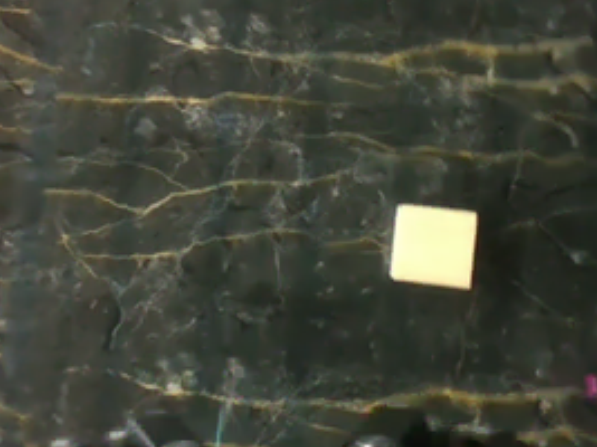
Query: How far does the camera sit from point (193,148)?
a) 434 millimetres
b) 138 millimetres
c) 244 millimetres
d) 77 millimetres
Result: a
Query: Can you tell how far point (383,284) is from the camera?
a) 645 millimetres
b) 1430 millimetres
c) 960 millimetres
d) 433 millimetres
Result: d
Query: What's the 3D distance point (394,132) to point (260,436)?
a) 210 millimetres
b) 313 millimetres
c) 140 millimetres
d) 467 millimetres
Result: c
